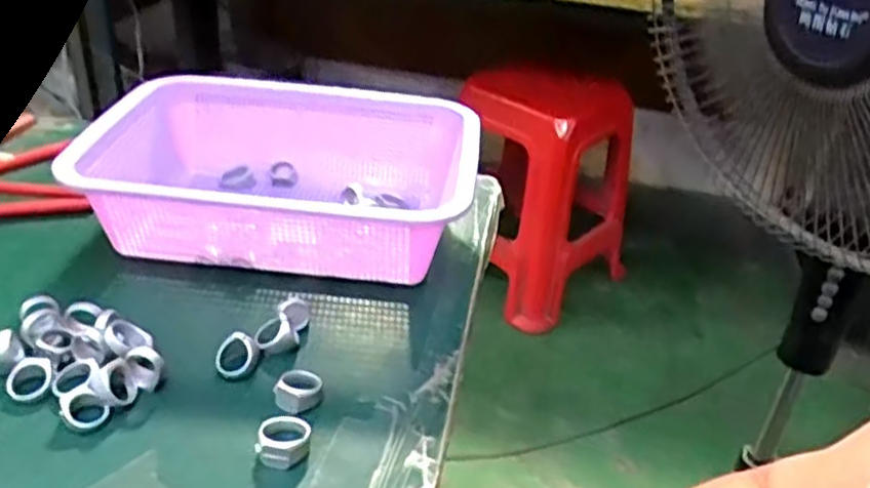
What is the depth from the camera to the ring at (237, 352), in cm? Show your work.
Edge pixels: (237, 330), (237, 380)
Actual size across the view ~ 2.8 cm
Apparent size = 380 - 330 = 50 px
Focal length ~ 760 px
Depth = focal length * actual size / apparent size = 760 * 2.8 / 50 = 42.6 cm
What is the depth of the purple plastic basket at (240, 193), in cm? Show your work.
Edge pixels: (53, 158), (473, 201)
Actual size across the view ~ 30.1 cm
Apparent size = sqrt((473 - 53)**2 + (201 - 158)**2) = 422 px
Depth = focal length * actual size / apparent size = 760 * 30.1 / 422 = 54.2 cm
